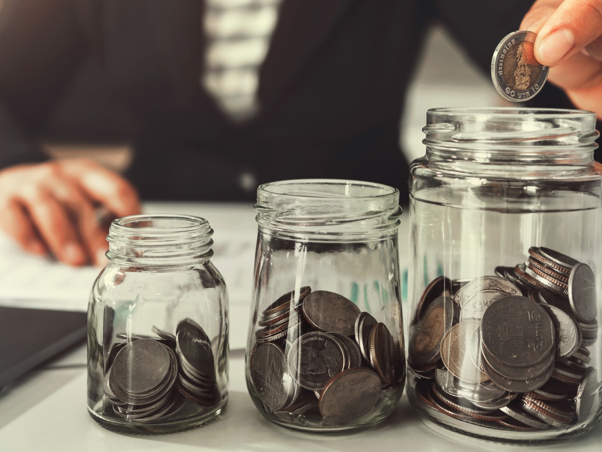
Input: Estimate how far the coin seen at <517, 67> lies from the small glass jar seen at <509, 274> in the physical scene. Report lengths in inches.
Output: 3.5 inches
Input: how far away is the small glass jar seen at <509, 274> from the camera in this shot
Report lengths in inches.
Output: About 11.7 inches.
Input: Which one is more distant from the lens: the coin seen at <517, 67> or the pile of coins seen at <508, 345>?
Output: the coin
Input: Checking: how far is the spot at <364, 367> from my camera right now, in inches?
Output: Roughly 11.4 inches from the viewpoint.
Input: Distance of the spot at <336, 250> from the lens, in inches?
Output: Its depth is about 11.9 inches.
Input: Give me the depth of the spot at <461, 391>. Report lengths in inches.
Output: Maybe 11.5 inches.
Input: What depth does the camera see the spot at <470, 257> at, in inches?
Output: Around 12.1 inches.
